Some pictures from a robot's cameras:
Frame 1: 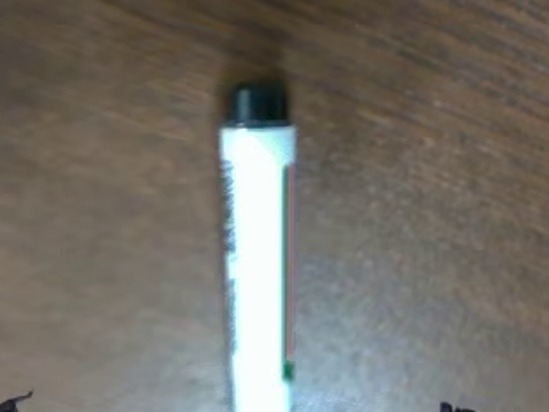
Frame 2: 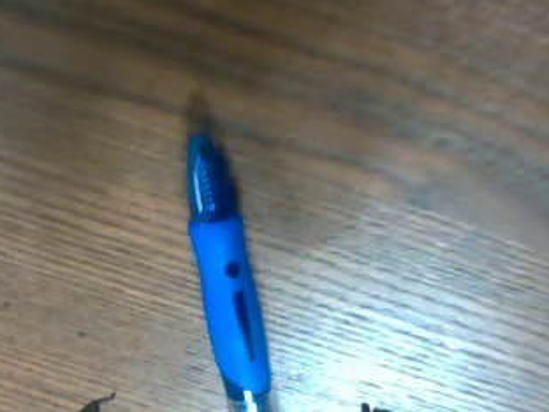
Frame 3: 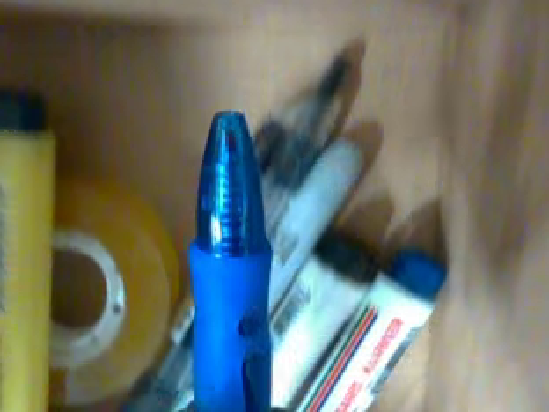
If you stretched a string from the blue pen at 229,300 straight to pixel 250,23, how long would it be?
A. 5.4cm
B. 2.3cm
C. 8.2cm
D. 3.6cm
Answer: C
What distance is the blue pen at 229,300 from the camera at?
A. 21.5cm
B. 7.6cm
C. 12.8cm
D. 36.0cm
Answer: B
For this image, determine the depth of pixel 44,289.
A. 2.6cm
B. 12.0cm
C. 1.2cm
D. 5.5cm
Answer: B
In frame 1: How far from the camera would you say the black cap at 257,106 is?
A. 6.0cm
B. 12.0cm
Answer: B
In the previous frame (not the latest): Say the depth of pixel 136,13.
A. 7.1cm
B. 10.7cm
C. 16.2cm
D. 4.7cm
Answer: B
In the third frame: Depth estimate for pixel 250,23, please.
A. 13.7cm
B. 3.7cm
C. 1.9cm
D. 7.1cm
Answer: A
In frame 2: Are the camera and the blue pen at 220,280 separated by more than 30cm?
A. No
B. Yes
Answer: A
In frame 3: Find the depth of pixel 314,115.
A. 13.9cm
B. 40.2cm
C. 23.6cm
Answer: A
